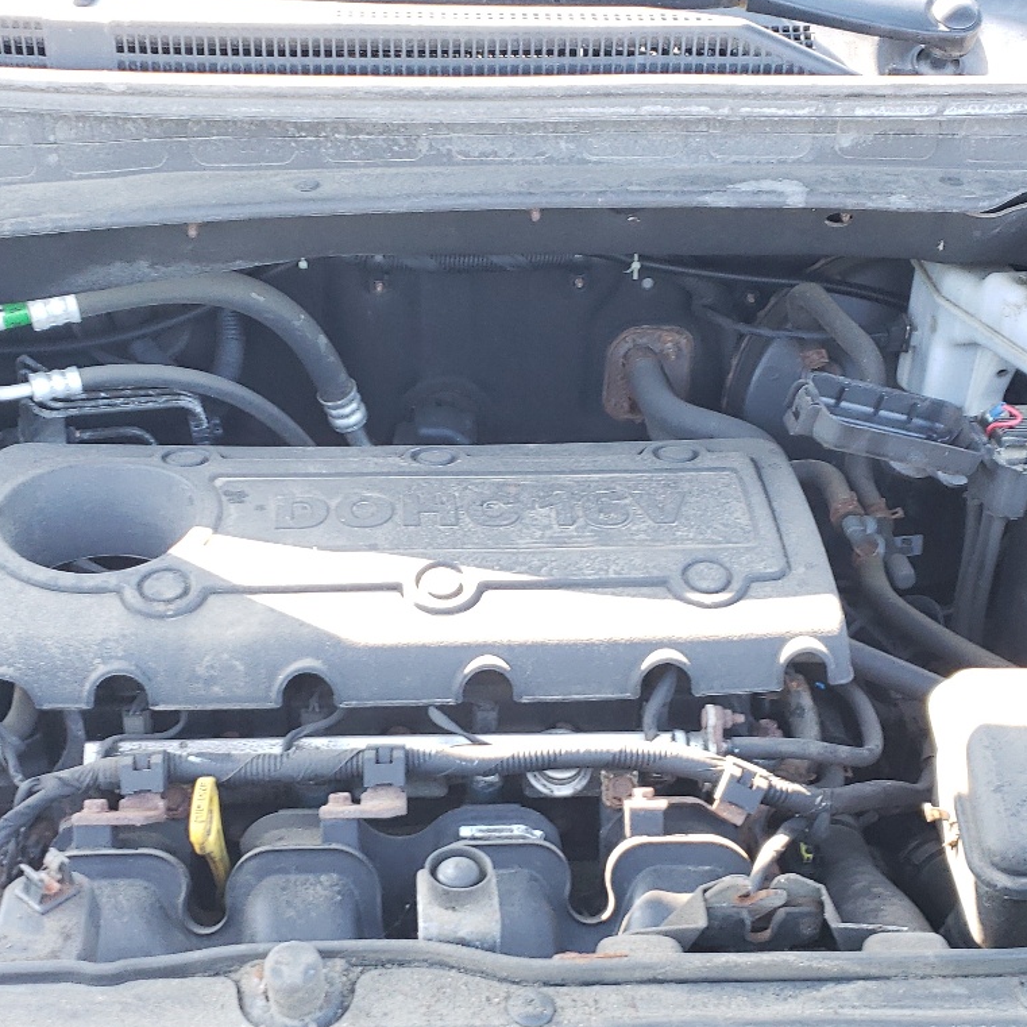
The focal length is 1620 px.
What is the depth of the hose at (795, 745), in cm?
88.8
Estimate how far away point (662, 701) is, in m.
0.877
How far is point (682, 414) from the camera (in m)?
1.032
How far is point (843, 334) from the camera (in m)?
1.028
